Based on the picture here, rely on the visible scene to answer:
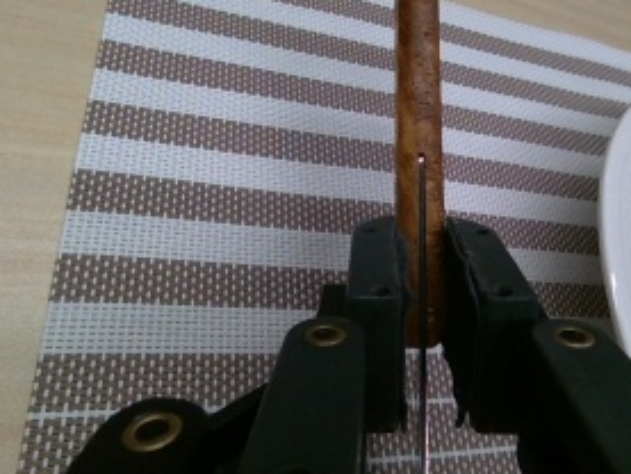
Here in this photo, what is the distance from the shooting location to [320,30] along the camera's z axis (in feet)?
0.575

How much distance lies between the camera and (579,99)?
19.8 centimetres

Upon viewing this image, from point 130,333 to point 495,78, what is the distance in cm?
15.8

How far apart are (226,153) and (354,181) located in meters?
0.037

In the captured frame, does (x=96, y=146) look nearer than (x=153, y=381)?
No

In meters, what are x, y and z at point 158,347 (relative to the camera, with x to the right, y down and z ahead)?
(-0.034, 0.024, 0.114)

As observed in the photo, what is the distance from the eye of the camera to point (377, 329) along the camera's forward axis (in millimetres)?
76

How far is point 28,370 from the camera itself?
0.352 ft

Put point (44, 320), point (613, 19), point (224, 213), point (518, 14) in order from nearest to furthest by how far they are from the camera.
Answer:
point (44, 320) < point (224, 213) < point (518, 14) < point (613, 19)

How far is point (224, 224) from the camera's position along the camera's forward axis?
0.132 metres

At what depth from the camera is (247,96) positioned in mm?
153

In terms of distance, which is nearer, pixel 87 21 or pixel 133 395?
pixel 133 395

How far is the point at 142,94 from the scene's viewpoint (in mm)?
144

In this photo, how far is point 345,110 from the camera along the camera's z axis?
0.527ft

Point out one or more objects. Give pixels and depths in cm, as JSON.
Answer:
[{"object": "striped placemat", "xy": [240, 169], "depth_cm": 14.1}, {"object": "brown wooden handle", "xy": [420, 101], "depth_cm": 10.0}]

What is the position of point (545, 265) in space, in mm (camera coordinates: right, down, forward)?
(74, 9, 151)

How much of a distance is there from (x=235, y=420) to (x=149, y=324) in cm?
5.3
